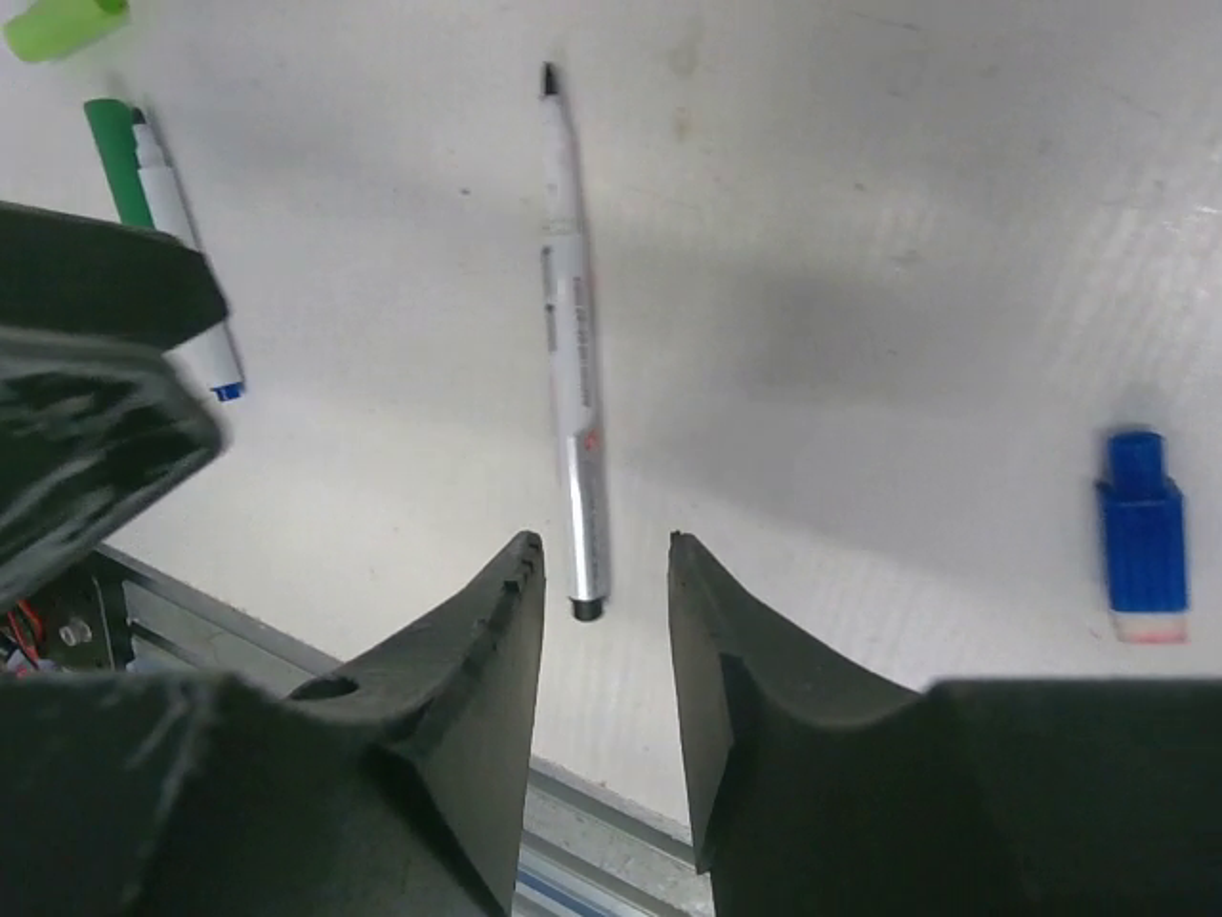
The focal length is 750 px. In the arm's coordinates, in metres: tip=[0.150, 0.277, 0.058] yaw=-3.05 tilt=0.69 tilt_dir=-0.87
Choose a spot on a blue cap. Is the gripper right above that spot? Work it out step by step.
Blue cap: pixel (1138, 501)
Spot straight below the gripper: (680, 484)
Offset right in the image: about 0.093 m
Offset up in the image: about 0.016 m, ignoring height (the point only appears below the landing spot because of the viewpoint)
Image right, in the arm's axes = (cos(yaw), sin(yaw)) = (cos(-3.05), sin(-3.05)) = (-0.996, -0.091)
Image up, in the arm's axes = (-sin(yaw), cos(yaw)) = (0.091, -0.996)
Move = offset right * image right + offset up * image up = 0.093 * (-0.996, -0.091) + 0.016 * (0.091, -0.996) = (-0.091, -0.024) m
New position = tip + move = (0.150, 0.277) + (-0.091, -0.024) = (0.059, 0.253) m
Length of the move = sqrt((-0.091)^2 + (-0.024)^2) = 0.094 m
Lined up (within 0.02 m)? 0.094 >= 0.02, so no
